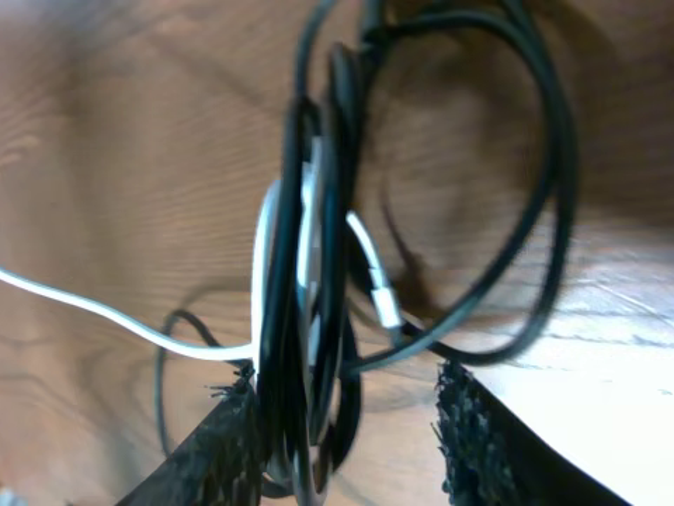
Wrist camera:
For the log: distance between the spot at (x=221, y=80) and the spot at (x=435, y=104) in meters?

0.120

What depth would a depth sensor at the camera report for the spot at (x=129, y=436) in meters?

0.374

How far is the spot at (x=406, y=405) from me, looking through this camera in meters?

0.184

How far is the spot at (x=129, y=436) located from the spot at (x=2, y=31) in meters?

0.384

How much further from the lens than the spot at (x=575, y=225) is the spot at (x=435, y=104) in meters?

0.022

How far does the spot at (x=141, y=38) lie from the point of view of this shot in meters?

0.266

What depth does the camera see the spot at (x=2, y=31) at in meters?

0.416

